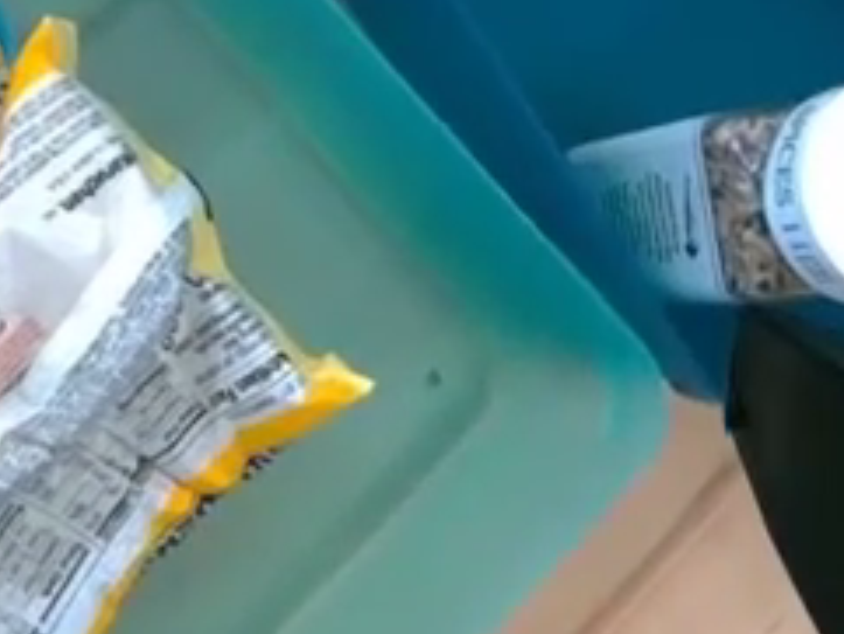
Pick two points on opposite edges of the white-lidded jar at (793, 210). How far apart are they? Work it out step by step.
Actual size ≈ 3.6 cm
Edge pixels: (772, 115), (812, 292)
Apparent size = √((812 - 772)² + (292 - 115)²) = 181 px
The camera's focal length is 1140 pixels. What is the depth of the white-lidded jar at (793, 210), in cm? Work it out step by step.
Distance = focal length · actual size / apparent size = 1140 · 3.6 / 181 = 22.7 cm
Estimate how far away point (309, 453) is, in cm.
29.9
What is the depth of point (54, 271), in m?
0.23
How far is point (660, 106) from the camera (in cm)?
33.1
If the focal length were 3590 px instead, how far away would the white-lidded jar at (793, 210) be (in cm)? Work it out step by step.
Distance = focal length · actual size / apparent size = 3590 · 3.6 / 181 = 71.4 cm
